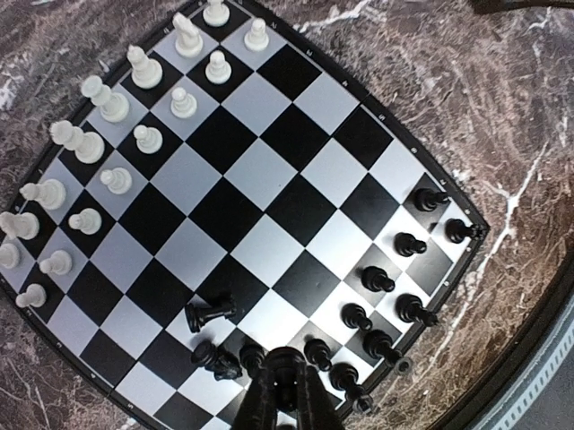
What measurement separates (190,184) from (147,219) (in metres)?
0.033

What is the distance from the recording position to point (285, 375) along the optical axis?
3.51 inches

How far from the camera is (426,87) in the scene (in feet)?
0.705

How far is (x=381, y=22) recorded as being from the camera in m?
0.211

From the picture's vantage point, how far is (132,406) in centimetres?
16.8

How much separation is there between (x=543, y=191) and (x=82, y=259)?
1.319 ft

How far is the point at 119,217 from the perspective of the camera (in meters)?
0.168

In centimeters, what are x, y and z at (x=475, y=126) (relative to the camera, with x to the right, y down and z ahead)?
(16.9, -7.7, 22.1)

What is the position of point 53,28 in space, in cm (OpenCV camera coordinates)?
(-18.9, -15.7, 17.5)

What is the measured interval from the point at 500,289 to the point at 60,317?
1.151 ft

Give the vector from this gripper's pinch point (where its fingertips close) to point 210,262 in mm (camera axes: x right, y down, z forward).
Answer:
(-43, -27, 83)

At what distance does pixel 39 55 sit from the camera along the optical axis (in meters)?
0.174

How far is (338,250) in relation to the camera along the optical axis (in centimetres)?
18.6

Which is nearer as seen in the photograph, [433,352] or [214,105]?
[214,105]

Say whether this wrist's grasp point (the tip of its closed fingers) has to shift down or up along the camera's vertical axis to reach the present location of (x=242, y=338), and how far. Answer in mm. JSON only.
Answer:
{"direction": "down", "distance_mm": 21}

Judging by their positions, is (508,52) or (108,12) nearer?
(108,12)

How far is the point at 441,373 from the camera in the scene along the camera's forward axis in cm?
21.5

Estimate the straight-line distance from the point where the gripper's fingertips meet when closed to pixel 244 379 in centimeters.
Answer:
10.2

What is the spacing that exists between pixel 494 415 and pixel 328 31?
39.9 centimetres

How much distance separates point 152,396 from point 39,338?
92 millimetres

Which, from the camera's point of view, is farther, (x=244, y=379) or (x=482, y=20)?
(x=482, y=20)

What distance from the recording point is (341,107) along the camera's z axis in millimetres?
188

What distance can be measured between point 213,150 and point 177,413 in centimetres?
17.6

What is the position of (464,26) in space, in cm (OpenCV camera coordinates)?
(18.1, -18.5, 22.3)

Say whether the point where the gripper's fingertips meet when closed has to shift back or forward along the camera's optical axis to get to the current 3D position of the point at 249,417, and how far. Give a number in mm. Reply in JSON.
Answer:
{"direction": "back", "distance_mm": 30}
